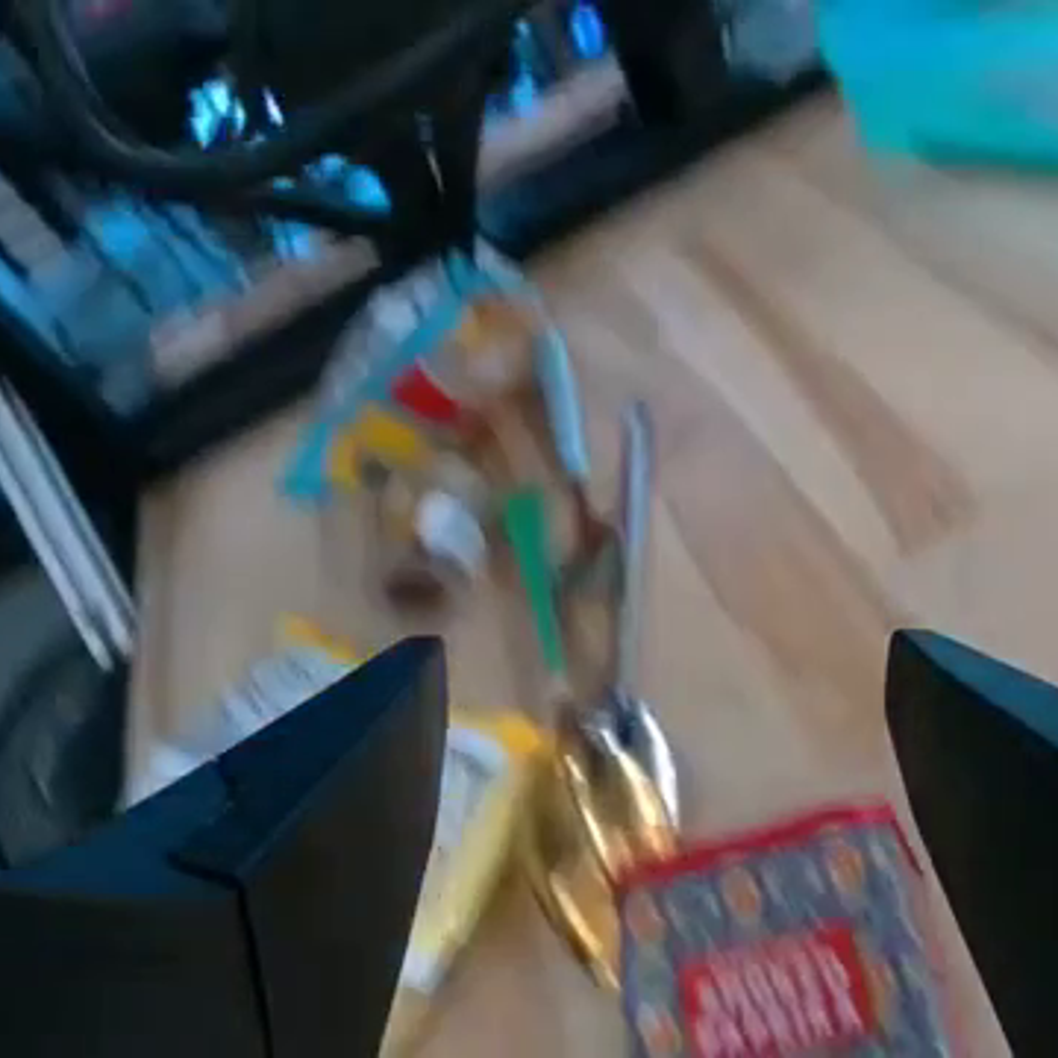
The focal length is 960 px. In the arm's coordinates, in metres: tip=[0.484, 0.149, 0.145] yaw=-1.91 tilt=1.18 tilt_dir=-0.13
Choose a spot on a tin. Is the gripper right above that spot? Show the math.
Tin: pixel (780, 941)
Where the gripper would land: (917, 981)
Gap right in the picture ≈ -0.024 m
Gap up in the picture ≈ 0.012 m
Picture right, in the arm's axes = (cos(yaw), sin(yaw)) = (cos(-1.91), sin(-1.91)) = (-0.333, -0.943)
Picture up, in the arm's axes = (-sin(yaw), cos(yaw)) = (0.943, -0.333)
Move = gap right × picture right + gap up × picture up = -0.024 × (-0.333, -0.943) + 0.012 × (0.943, -0.333) = (0.019, 0.019) m
Goal = tip + move = (0.484, 0.149) + (0.019, 0.019) = (0.503, 0.168) m
Distance to move = √(0.019² + 0.019²) = 0.027 m
Lined up (within 0.02 m)? 0.027 ≥ 0.02, so no
